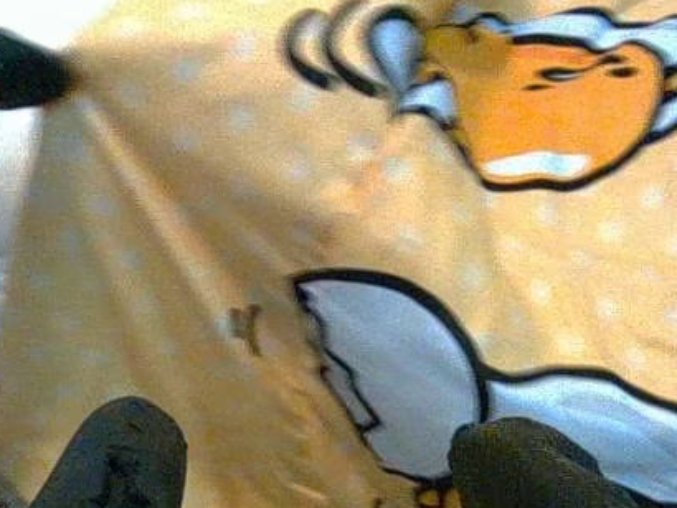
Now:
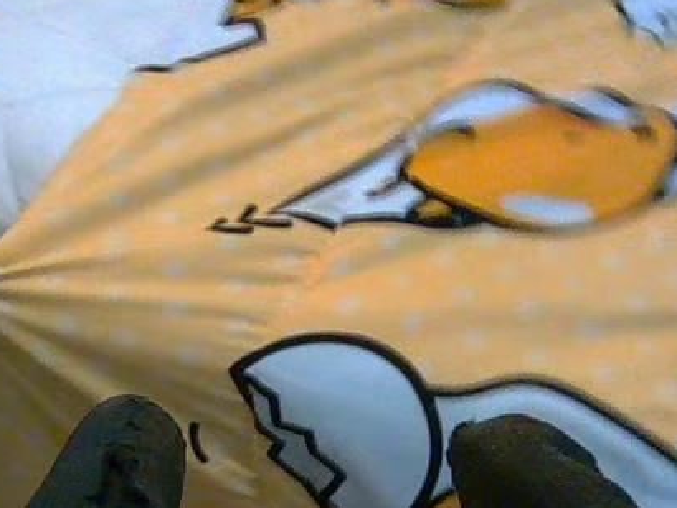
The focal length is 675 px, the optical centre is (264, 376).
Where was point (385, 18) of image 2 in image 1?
out of view
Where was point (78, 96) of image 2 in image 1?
out of view
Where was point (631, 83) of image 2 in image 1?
[608, 8]
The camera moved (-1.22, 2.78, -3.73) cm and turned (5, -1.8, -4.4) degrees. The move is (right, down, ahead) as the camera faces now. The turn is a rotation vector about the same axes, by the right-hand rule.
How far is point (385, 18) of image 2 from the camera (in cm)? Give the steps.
In image 1: out of view, so can't triangulate
Estimated depth: about 44.1 cm
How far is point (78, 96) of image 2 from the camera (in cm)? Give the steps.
In image 1: out of view, so can't triangulate
Estimated depth: about 48.3 cm
